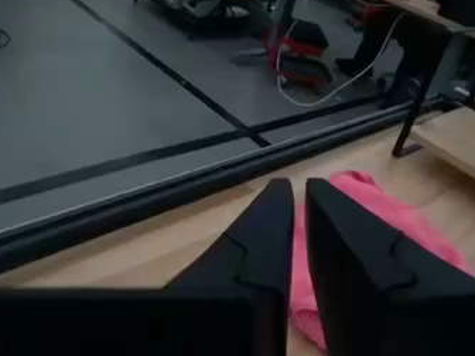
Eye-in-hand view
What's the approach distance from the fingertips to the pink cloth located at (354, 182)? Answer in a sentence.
I'd say 13.6 inches.
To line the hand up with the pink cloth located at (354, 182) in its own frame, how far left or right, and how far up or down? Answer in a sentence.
The gripper should go 3.3 inches right and 6.7 inches down.
